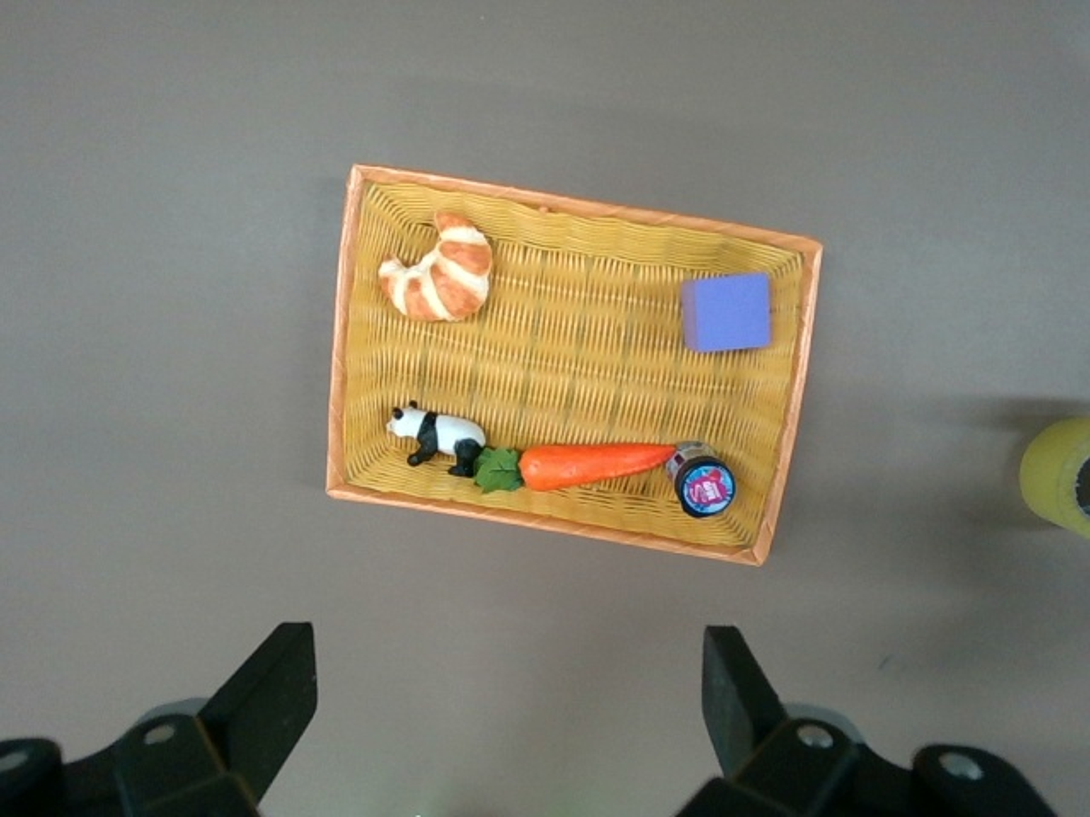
Let me check the distance from the tape seen at x=1053, y=477 to the basket seen at x=573, y=356. Round it. Reply in plain English.
44 cm
The basket — how long is it? Round it. Reply in plain English.
Approximately 40 cm.
In the real world, how wide is the basket? Round it. Reply in plain English.
It measures about 28 cm.
